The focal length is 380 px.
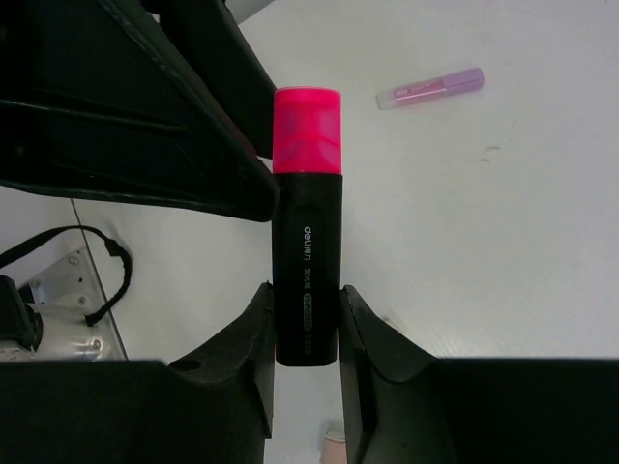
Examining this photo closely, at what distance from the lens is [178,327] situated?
0.440 meters

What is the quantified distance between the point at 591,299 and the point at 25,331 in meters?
0.526

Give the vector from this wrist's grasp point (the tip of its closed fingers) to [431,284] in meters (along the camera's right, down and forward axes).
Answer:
(0.121, 0.028, 0.240)

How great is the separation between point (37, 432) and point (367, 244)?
1.286 ft

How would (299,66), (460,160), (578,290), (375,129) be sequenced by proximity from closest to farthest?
(578,290) → (460,160) → (375,129) → (299,66)

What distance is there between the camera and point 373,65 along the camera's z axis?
0.467 m

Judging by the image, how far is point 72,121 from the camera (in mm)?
108

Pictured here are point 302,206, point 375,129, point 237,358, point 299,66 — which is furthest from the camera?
point 299,66

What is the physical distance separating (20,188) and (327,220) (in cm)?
9.6

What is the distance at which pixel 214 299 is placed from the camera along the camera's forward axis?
438 mm

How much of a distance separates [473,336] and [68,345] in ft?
1.408

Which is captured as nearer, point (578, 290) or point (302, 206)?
point (302, 206)

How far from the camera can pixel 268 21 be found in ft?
1.706

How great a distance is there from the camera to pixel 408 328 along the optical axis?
15.13 inches

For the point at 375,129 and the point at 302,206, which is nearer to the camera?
the point at 302,206

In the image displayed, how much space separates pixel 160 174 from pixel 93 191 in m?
0.019

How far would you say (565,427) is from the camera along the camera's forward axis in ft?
0.100

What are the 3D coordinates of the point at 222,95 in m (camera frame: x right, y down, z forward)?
(-0.043, -0.064, 0.172)

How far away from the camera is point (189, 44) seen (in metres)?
0.165

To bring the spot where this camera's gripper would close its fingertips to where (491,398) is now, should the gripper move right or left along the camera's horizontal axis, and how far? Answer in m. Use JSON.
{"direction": "right", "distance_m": 0.018}

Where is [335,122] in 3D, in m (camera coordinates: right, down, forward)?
(0.007, -0.044, 0.147)

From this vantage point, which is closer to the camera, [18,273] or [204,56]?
[204,56]

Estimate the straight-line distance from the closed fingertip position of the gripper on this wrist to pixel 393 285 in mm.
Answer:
264

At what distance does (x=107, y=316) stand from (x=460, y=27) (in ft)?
1.813

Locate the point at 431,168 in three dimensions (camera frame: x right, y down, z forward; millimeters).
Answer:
(127, -75, 419)

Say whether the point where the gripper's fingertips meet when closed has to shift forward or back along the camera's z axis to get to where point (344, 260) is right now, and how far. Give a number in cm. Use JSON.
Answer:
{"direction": "forward", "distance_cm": 26.7}

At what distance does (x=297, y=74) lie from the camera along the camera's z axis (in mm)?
488
